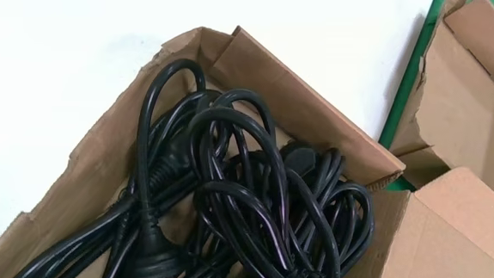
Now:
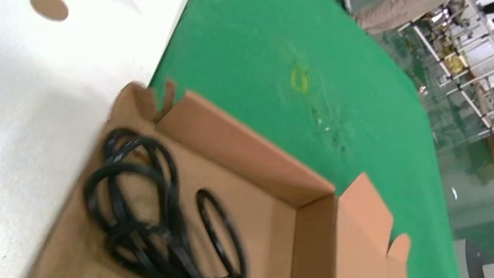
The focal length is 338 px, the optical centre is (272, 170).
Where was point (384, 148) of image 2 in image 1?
out of view
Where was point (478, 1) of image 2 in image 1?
out of view
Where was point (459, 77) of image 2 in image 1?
out of view
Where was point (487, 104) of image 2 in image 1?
out of view
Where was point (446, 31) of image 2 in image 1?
out of view
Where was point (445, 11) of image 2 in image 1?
out of view
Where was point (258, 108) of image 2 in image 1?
hidden
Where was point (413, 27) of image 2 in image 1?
out of view
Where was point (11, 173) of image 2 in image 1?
[384, 25]
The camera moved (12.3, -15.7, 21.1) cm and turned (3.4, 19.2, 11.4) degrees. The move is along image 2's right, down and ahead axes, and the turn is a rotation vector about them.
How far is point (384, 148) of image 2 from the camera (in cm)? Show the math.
Same point in image 1: out of view, so can't triangulate
Depth ≈ 57.7 cm
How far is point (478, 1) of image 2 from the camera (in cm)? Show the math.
Same point in image 1: out of view, so can't triangulate
Depth ≈ 396.3 cm
